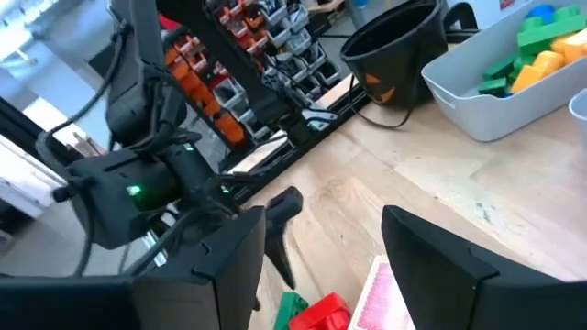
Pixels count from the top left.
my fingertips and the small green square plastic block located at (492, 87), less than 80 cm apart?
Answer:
yes
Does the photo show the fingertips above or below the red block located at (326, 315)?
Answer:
above
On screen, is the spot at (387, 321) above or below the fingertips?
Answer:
below
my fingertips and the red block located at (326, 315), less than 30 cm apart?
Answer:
yes
